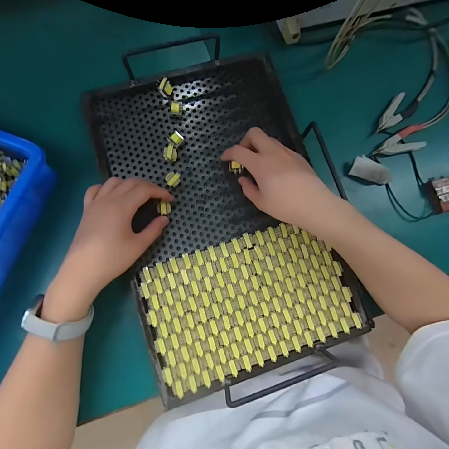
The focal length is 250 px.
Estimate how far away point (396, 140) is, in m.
0.365
